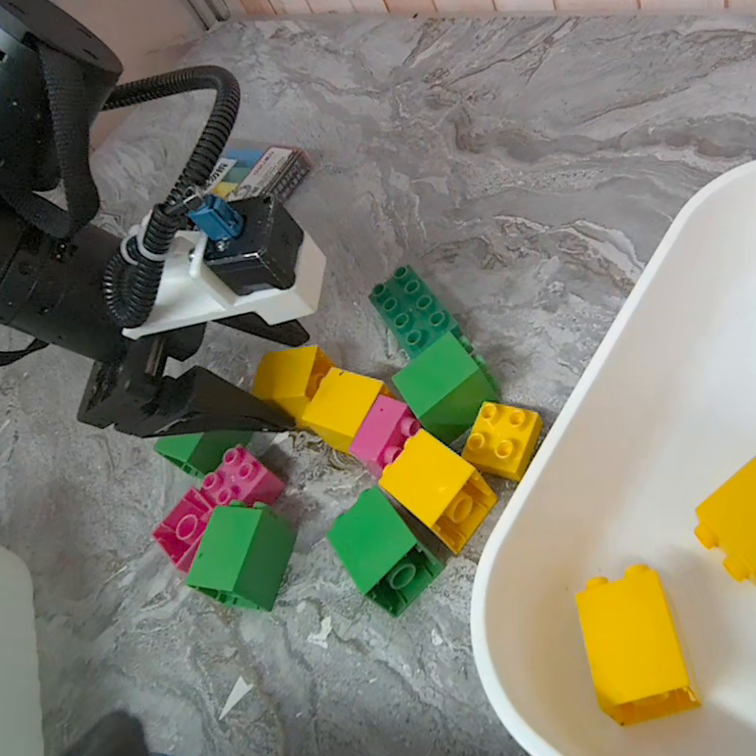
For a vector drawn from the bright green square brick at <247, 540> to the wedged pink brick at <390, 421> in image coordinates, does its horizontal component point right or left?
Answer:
right
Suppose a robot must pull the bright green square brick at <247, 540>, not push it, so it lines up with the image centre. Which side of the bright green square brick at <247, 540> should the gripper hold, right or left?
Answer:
right
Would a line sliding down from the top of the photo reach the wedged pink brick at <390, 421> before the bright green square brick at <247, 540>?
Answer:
yes
